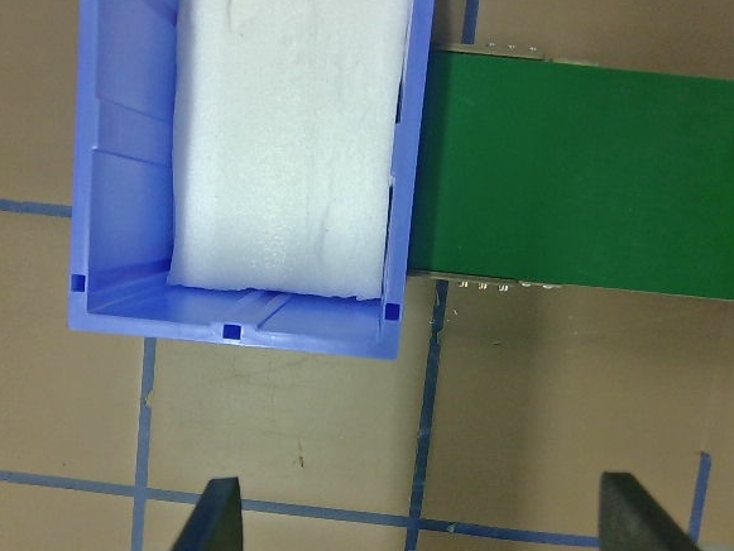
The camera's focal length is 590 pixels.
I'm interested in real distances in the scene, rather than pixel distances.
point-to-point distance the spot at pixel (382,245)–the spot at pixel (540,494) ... 262 mm
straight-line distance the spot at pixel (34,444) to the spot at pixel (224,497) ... 473 mm
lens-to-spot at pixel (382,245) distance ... 457 mm
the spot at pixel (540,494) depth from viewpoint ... 513 mm
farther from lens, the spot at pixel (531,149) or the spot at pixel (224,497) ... The spot at pixel (531,149)
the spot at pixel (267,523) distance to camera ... 525 mm
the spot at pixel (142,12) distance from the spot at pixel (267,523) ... 423 mm
